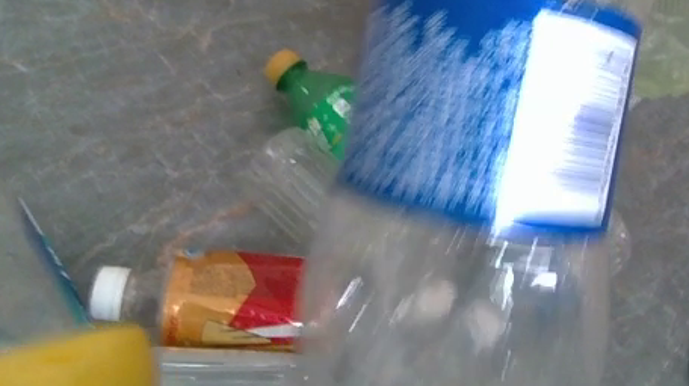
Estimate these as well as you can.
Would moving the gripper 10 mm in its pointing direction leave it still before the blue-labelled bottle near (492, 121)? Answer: yes
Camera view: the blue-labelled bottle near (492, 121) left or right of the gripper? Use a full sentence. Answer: In this image, the blue-labelled bottle near (492, 121) sits on the gripper's right.
